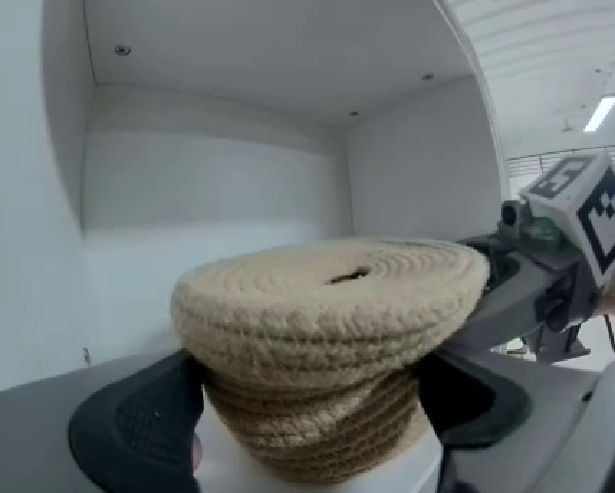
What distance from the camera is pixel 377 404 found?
2.41 inches

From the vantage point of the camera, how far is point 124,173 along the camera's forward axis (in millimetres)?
184

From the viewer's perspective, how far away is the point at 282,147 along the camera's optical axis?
0.301 m

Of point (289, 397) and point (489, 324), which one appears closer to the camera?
point (289, 397)

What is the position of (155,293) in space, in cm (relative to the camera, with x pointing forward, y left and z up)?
(21.0, 16.6, -5.2)

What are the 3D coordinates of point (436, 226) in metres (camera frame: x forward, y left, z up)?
(0.268, -0.175, 0.028)

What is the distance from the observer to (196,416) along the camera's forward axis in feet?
0.217

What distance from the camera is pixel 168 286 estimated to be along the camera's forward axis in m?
0.219

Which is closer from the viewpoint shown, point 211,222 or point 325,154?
point 211,222

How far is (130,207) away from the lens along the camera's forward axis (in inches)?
7.52

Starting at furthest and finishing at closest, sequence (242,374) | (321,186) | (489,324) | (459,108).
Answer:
(321,186)
(459,108)
(489,324)
(242,374)

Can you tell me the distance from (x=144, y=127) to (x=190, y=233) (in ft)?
0.432

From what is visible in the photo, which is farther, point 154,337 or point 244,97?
point 244,97

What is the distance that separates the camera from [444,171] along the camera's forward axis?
0.812 ft

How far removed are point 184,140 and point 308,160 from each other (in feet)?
0.594

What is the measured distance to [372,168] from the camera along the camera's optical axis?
33.7cm

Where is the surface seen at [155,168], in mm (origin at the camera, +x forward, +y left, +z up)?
(204, 166, 84)

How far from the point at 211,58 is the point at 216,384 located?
0.885ft

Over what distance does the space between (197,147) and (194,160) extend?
17mm

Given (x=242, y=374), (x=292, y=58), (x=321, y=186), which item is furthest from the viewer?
(x=321, y=186)

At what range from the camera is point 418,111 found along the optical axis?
0.258 m

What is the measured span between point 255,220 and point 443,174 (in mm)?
258

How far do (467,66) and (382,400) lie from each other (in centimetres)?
33.7
